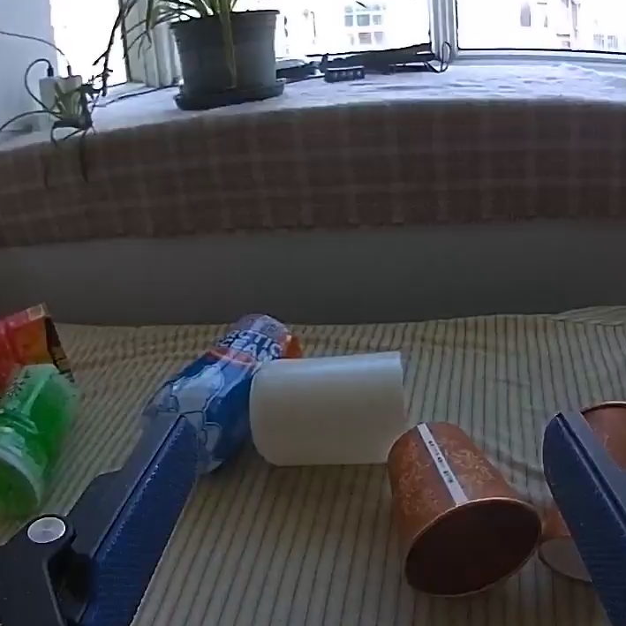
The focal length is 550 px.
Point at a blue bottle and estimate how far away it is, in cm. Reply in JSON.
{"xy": [214, 392], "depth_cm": 33.0}
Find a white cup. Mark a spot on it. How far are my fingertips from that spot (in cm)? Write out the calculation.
Where the fingertips would meet: at (375, 423), depth ~ 12.9 cm
White cup: at (328, 411), depth ~ 31.1 cm
Ahead = object depth - fingertip depth = 31.1 - 12.9 = 18.2 cm
Right of the fingertips ~ -2.6 cm
Down from the fingertips ~ 4.4 cm
Total distance = sqrt(ahead**2 + right**2 + down**2) = sqrt(18.2**2 + (-2.6)**2 + 4.4**2) = 18.9 cm
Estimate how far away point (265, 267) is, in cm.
59.6
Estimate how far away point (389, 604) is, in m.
0.244
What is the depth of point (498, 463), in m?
0.332
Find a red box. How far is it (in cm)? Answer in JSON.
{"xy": [6, 352], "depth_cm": 36.9}
